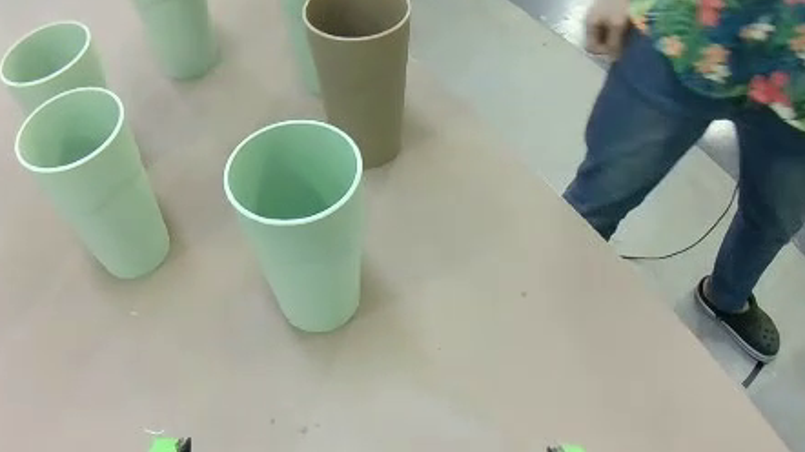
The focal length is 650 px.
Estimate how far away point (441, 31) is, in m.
2.178
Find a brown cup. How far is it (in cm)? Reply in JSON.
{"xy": [359, 68], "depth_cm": 50.3}
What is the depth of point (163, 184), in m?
0.634
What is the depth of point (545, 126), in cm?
187.7
